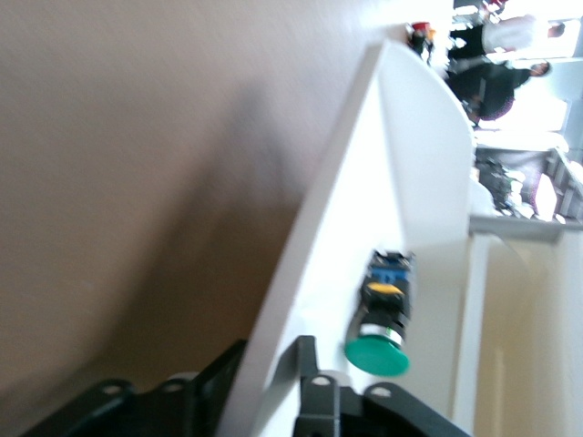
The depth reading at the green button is 21.1 cm.
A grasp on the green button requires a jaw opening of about 3.8 cm.
